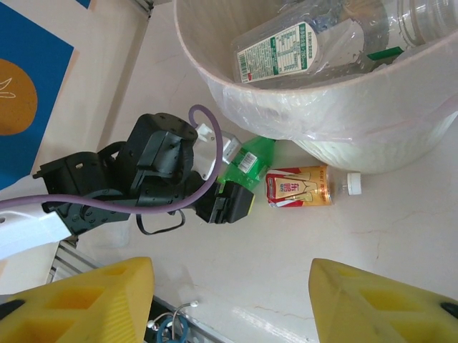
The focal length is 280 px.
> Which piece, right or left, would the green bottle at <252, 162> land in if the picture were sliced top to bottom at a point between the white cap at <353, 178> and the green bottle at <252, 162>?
Left
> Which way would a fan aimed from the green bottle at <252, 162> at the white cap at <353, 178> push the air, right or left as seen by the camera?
Right
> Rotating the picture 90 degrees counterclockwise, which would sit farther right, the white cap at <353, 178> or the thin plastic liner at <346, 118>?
The white cap
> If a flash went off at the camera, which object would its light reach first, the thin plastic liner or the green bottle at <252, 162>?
The thin plastic liner
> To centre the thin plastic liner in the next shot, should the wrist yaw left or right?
Right
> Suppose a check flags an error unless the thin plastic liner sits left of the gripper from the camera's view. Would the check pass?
No
